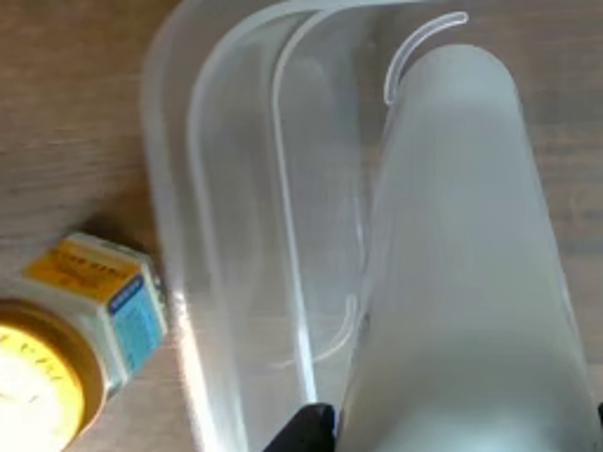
(1) Quick sanity check: point 41,248 more than 500 millimetres out from the camera?
[a] Yes [b] No
Solution: [b] No
(2) Where along the depth axis is point 116,104, counting from the camera?
[a] 60 millimetres [b] 221 millimetres [c] 424 millimetres [d] 115 millimetres
Solution: [b] 221 millimetres
(3) Which would the camera see as farther away: point 154,417 or point 81,3?
[a] point 154,417 [b] point 81,3
Solution: [a] point 154,417
(4) Which one is closer up, point 479,439 or point 312,57?
[a] point 312,57 [b] point 479,439
Solution: [b] point 479,439
(5) So is point 389,34 further from the camera than 100 millimetres, would you say?
[a] No [b] Yes
Solution: [b] Yes
(6) Could you work out the distance between point 154,417 and point 312,57?
[a] 189 millimetres [b] 125 millimetres
Solution: [b] 125 millimetres
